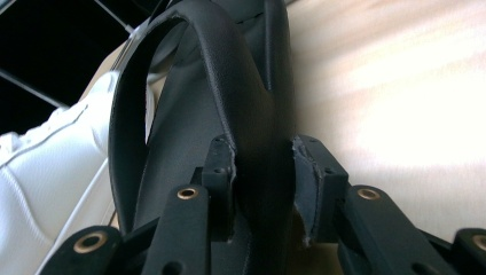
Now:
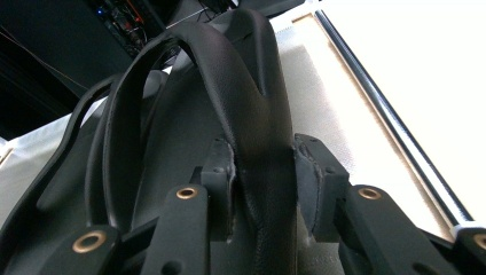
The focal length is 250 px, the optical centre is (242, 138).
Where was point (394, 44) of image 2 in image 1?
out of view
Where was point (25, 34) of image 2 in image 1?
out of view
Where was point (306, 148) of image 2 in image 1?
on the gripper
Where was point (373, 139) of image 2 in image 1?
out of view
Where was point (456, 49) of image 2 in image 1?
out of view
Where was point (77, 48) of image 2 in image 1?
out of view
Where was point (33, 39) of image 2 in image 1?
out of view
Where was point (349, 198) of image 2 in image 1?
on the gripper
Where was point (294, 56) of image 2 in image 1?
out of view
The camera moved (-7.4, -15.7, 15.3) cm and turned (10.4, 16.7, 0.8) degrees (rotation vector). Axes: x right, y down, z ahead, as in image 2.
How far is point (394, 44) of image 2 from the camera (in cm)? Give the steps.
In image 1: out of view, so can't triangulate
Depth by eye ≈ 18.9 cm
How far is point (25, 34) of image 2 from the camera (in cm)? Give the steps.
In image 1: out of view, so can't triangulate
Depth by eye ≈ 119.8 cm
